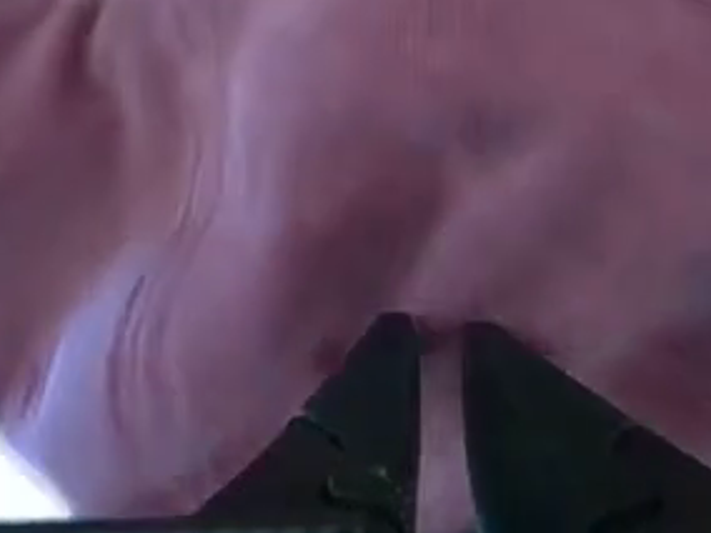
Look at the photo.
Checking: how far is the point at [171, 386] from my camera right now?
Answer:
169 mm
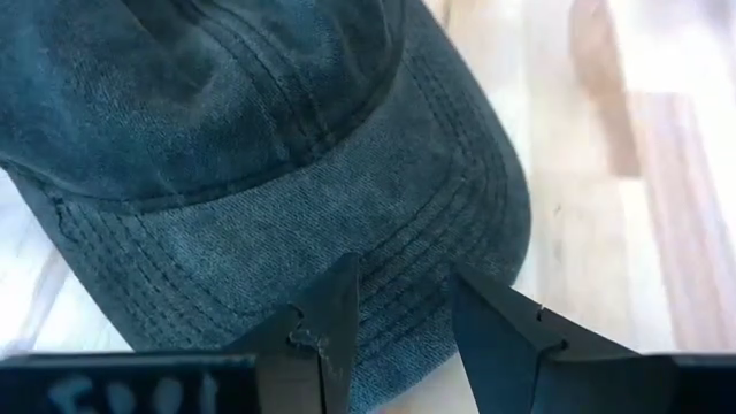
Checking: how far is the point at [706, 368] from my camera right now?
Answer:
36 mm
